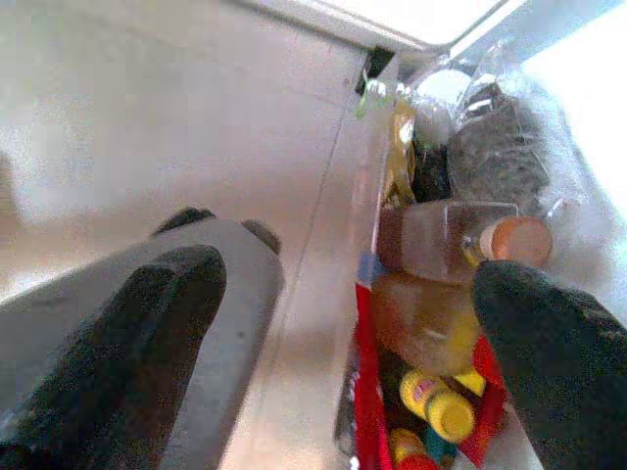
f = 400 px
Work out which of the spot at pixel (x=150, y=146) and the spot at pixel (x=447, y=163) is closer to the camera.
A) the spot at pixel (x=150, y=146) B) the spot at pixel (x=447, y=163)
B)
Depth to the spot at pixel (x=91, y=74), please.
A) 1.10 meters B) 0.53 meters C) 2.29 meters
B)
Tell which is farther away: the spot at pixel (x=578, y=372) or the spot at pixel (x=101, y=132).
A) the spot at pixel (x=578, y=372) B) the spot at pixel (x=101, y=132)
B)
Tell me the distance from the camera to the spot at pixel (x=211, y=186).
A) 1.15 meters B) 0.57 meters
B)
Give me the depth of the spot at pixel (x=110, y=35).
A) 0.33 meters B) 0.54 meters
B)
